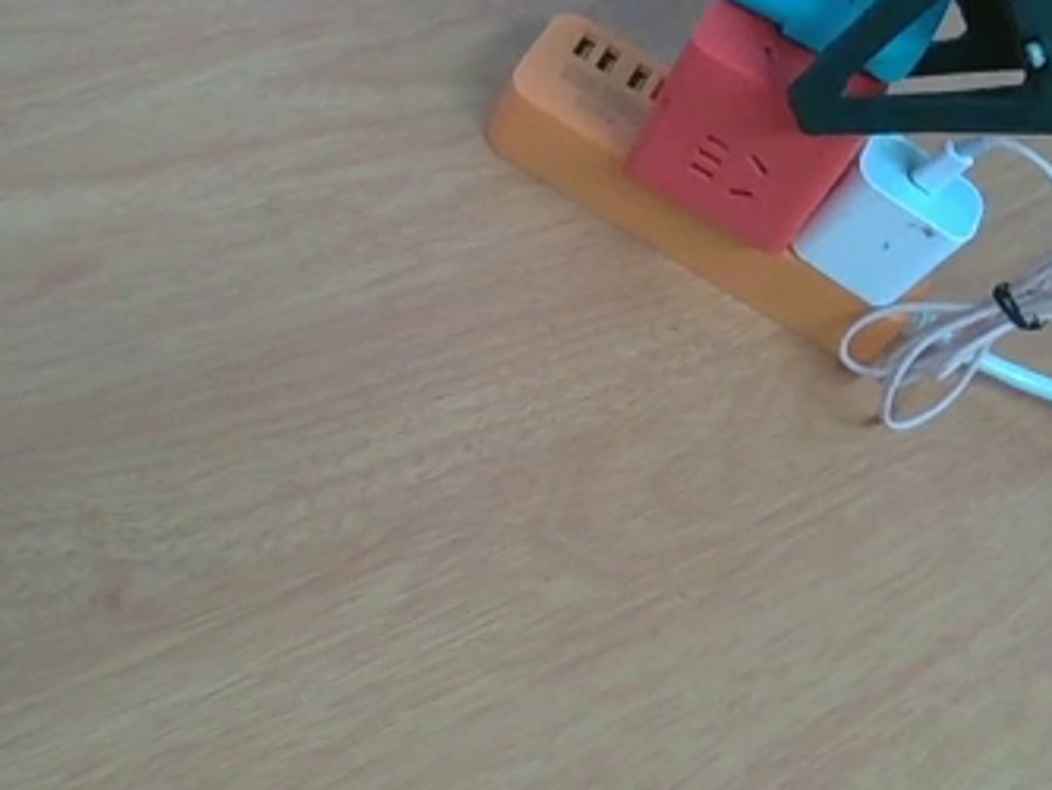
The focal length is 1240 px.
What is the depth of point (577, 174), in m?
0.424
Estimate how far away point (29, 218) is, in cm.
36.9
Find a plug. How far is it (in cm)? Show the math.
Pixel: (905, 209)
Opposite edges: (846, 177), (949, 254)
Size in the image = √((949 − 846)² + (254 − 177)²) = 129 px
Actual size ≈ 4.0 cm
Depth = focal length × actual size / size in the image = 1240 × 4.0 / 129 = 38.4 cm
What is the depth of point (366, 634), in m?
0.337
